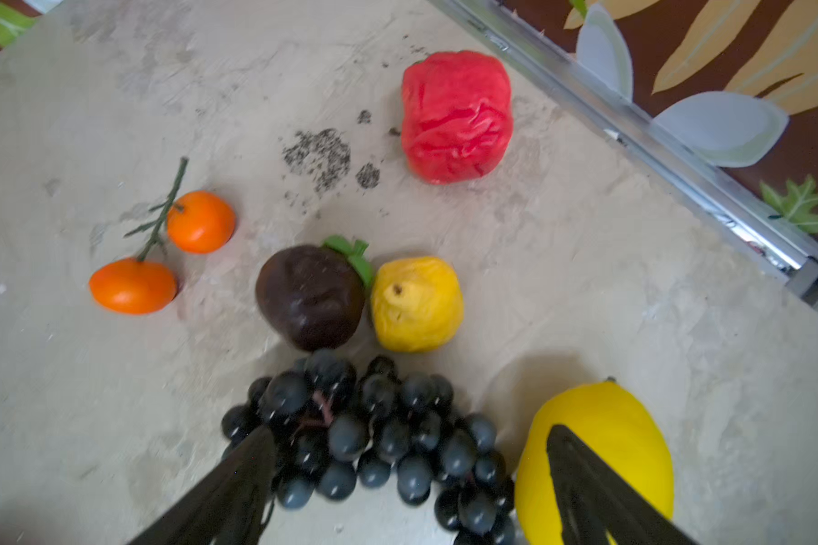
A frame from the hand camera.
I'm trying to aim at the yellow lemon seen at (416,299) — tell me the sideways and up/down shift. (in cm)
=> right 0.6 centimetres and up 0.8 centimetres
Which way, and how far, should the hand shift sideways to be centered on the dark round fruit seen at (337,481) in cm?
=> left 3.3 centimetres
The dark round fruit seen at (337,481): does the gripper go up or down in its camera picture to point straight at it?
=> down
Is the yellow lemon seen at (416,299) beyond where the jaws end up after a 5 centimetres advance along their pointing direction?
=> yes
How far in front of the tool tip does the dark round fruit seen at (337,481) sit along the tool axis, ignoring sideways offset in cm?
=> 2.8 centimetres
